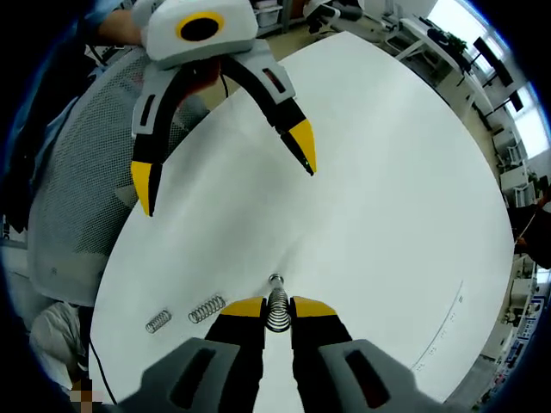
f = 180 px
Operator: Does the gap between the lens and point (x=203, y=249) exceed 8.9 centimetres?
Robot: Yes
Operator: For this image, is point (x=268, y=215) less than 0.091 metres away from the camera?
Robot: No
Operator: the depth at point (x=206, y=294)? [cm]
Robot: About 19.5 centimetres.
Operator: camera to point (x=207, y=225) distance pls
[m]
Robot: Estimated at 0.208 metres.
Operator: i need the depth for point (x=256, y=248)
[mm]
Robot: Looks like 207 millimetres.
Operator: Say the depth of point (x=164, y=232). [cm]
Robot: Depth: 20.3 centimetres.
